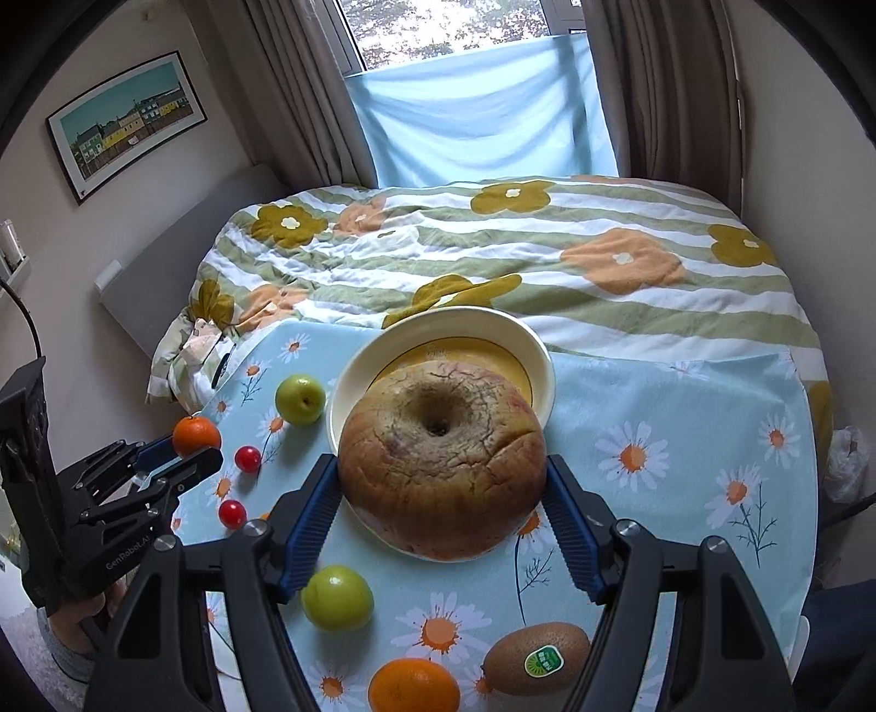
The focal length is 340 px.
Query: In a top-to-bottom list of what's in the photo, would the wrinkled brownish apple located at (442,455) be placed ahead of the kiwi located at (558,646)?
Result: Yes.
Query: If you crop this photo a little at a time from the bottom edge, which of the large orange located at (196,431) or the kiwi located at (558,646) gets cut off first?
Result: The kiwi.
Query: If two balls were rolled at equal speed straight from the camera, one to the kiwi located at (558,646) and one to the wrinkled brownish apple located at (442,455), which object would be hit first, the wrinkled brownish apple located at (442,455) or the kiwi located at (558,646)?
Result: The wrinkled brownish apple.
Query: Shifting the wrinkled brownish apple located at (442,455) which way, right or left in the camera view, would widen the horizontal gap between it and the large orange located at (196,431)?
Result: Right.
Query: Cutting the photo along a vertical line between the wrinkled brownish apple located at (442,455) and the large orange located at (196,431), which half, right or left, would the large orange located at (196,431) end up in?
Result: Left.
